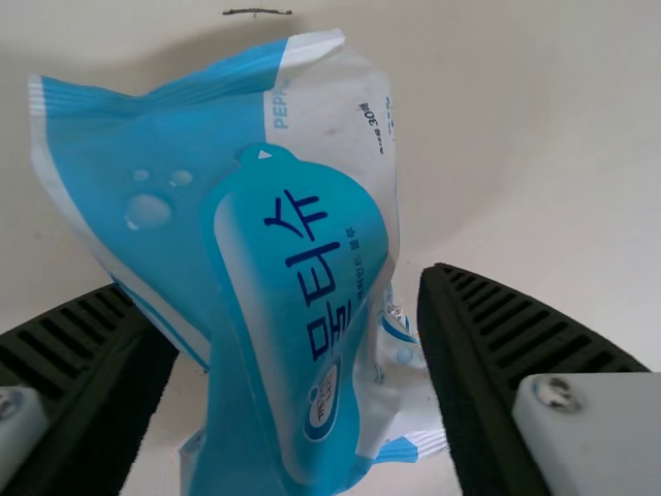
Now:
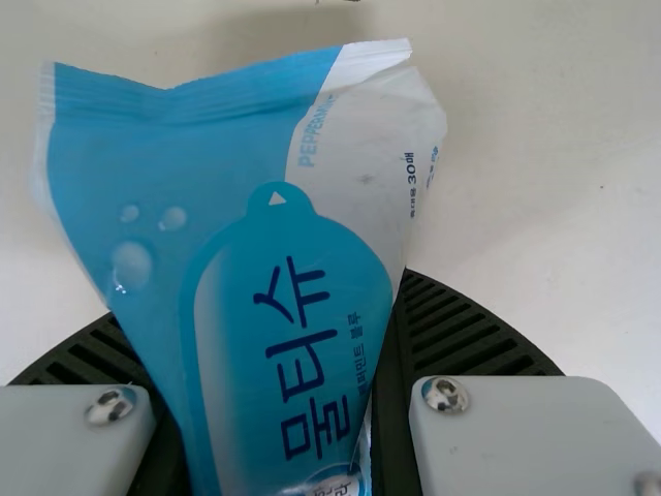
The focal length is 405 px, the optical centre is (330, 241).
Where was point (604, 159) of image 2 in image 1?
[495, 126]
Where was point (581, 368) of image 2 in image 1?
hidden
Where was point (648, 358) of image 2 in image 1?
[560, 285]
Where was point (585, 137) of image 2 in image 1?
[477, 110]
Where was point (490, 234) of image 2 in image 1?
[422, 199]
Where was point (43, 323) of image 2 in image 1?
out of view
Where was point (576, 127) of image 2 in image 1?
[470, 103]
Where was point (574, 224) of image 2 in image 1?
[484, 182]
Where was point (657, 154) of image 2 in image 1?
[530, 119]
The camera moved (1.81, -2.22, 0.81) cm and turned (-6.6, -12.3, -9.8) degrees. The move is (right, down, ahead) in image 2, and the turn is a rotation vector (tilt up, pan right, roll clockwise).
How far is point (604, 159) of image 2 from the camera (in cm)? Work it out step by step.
Match in image 1: (495, 126)
Lens distortion: small
Without the rotation = (495, 126) rotated by (6.6, 12.3, 9.8) degrees = (643, 98)
Shift in y = 98 - 159 = -61 px
Pixels from centre = 98 - 241 = -143 px
Depth = (focal length * move down - pixels from centre * move ahead) / shift = (405 * (-2.22) - (-143) * 0.81) / (-61) = (-899.1 - (-115.83)) / (-61) = -783.27 / (-61) = 12.8 cm
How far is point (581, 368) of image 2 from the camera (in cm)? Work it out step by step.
Match in image 1: hidden, so can't triangulate
Depth ≈ 14.9 cm
